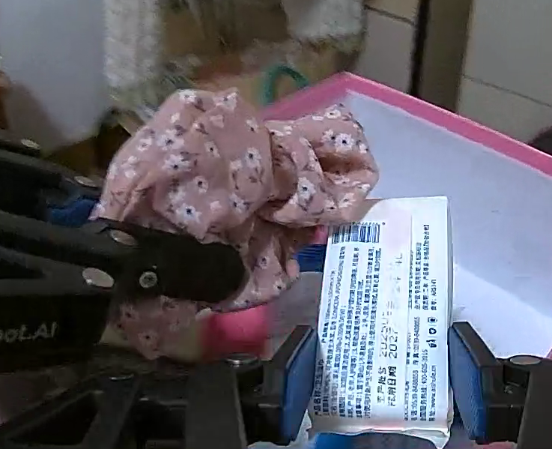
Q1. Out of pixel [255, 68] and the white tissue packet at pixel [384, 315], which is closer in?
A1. The white tissue packet at pixel [384, 315] is closer to the camera.

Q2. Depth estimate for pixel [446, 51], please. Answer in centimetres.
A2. About 111.4 cm.

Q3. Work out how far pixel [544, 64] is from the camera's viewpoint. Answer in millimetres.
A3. The depth is 868 mm.

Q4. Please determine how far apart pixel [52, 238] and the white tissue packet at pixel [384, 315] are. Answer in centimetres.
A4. It comes to 8.8 cm.

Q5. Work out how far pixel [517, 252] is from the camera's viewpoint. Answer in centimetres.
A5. Estimated at 32.1 cm.

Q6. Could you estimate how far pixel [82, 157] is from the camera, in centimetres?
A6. Maybe 166.2 cm.

